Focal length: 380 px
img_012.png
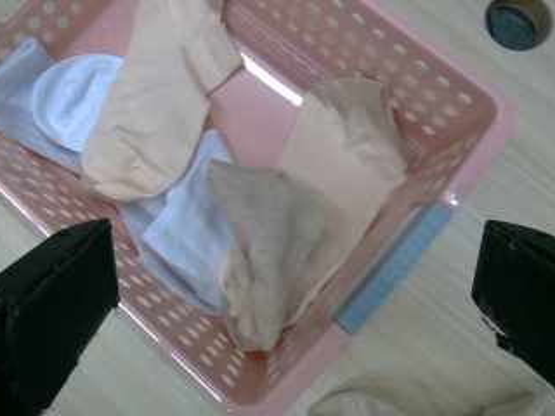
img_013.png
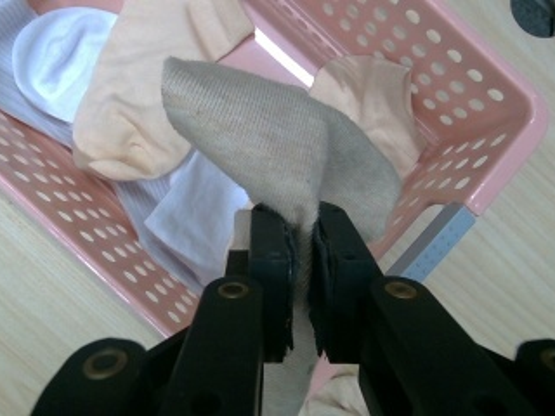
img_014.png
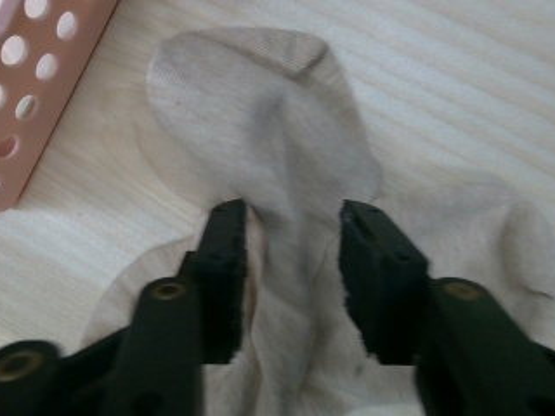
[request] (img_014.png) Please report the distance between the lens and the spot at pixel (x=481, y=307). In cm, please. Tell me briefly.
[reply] 6.6 centimetres.
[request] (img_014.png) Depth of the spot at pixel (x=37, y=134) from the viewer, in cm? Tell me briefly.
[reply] It's roughly 13.3 centimetres from the lens.
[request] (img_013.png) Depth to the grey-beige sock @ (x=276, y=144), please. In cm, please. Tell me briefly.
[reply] Roughly 9.2 centimetres.
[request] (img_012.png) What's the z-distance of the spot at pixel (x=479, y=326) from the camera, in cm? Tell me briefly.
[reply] Estimated at 26.3 centimetres.
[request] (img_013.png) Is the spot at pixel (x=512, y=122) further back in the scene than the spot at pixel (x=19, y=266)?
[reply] nope
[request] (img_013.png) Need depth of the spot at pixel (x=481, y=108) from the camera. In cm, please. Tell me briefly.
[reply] That's 21.8 centimetres.
